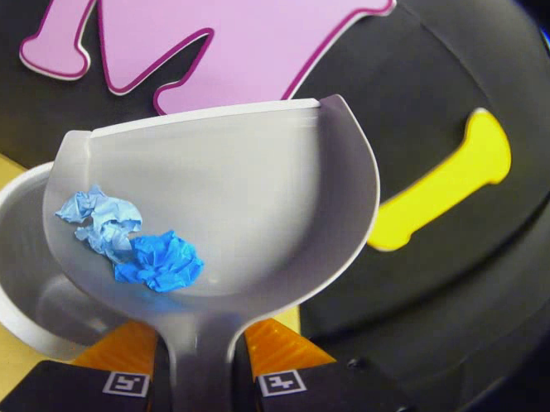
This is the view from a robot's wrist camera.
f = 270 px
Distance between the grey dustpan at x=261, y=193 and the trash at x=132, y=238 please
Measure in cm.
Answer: I'd say 8.6 cm.
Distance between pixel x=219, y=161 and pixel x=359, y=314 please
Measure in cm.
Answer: I'd say 58.5 cm.
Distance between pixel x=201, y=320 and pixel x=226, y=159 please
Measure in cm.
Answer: I'd say 10.9 cm.
